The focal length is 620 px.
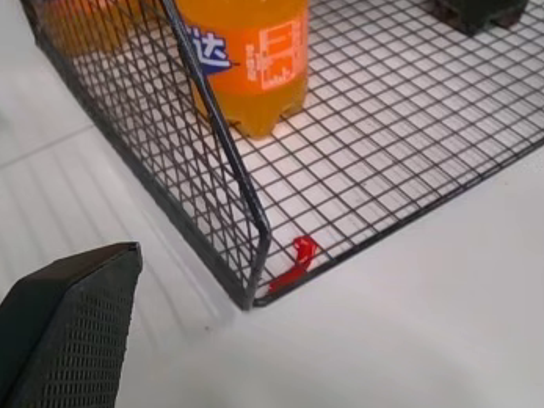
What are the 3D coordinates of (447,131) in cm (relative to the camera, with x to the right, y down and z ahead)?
(9.0, -3.7, 31.1)

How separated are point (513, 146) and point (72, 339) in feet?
0.884

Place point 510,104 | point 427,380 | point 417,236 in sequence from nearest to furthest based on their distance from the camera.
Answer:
point 427,380 → point 417,236 → point 510,104

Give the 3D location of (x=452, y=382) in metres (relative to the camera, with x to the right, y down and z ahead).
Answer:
(0.064, 0.063, 0.216)

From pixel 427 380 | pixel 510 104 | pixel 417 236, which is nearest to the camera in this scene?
pixel 427 380

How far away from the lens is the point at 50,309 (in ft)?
0.240

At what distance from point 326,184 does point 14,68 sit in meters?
0.211

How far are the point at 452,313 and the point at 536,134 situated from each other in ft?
0.402

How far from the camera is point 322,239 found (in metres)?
0.266

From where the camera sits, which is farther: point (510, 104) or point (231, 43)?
point (510, 104)

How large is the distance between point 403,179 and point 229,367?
0.403ft

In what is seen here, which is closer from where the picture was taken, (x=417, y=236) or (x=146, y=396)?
(x=146, y=396)

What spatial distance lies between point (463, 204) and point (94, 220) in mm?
167

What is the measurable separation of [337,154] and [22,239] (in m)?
0.152

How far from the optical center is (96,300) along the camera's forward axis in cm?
8.4

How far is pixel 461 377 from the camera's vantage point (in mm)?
217

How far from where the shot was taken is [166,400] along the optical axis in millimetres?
218

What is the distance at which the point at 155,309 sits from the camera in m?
0.246

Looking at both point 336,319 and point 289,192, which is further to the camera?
point 289,192

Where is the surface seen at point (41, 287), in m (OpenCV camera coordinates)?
(-0.029, 0.011, 0.079)

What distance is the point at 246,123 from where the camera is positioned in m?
0.305

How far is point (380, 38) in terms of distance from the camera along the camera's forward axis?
1.225 ft

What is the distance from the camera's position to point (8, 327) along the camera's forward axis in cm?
7.1
